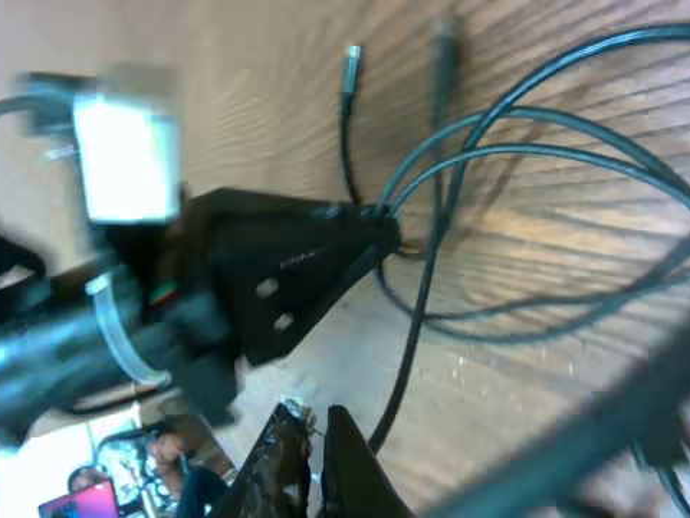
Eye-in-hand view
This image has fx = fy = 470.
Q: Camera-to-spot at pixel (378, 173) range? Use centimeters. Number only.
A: 28.1
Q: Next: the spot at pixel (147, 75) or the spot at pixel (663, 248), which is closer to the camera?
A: spot at pixel (147, 75)
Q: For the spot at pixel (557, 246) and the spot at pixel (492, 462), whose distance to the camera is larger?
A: spot at pixel (492, 462)
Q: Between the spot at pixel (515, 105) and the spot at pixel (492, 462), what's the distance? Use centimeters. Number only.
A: 17.8
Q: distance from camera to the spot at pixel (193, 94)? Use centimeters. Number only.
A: 55.1
